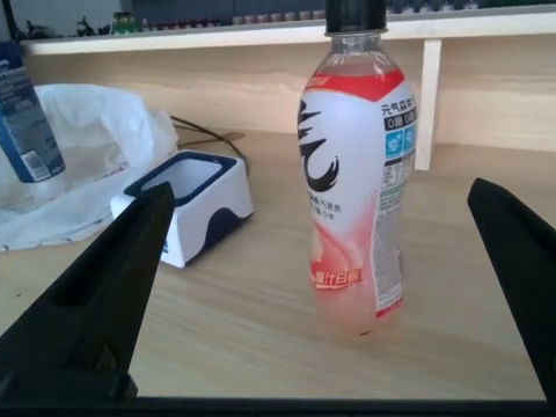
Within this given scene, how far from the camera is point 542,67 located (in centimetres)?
46.8

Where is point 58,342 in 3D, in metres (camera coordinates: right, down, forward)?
(-0.039, 0.024, 0.070)

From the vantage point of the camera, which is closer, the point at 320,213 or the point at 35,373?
the point at 35,373

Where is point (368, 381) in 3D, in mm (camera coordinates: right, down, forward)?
(59, 112, 245)

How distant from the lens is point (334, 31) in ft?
0.628

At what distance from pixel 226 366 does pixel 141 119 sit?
44.2 centimetres

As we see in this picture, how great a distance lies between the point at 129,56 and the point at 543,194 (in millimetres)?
782

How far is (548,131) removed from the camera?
0.500 m

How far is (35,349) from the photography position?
0.068 metres

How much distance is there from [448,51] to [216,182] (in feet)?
1.205

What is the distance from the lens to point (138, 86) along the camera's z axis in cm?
84.1

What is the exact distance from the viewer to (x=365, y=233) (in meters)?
0.222

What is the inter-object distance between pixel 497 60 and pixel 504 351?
15.66 inches

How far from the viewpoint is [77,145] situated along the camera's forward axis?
63.4 cm

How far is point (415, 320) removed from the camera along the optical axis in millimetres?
282

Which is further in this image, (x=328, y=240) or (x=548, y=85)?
(x=548, y=85)

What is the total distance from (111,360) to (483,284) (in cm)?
30.4

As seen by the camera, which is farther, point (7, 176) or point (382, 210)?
point (7, 176)

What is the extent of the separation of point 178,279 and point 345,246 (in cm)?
19.3

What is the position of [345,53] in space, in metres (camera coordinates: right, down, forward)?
(0.035, -0.078, 0.193)

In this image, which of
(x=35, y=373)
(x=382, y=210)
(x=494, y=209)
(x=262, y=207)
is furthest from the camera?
(x=262, y=207)

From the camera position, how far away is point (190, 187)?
0.386m

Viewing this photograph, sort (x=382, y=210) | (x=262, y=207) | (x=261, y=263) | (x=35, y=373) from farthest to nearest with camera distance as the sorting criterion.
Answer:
(x=262, y=207) → (x=261, y=263) → (x=382, y=210) → (x=35, y=373)
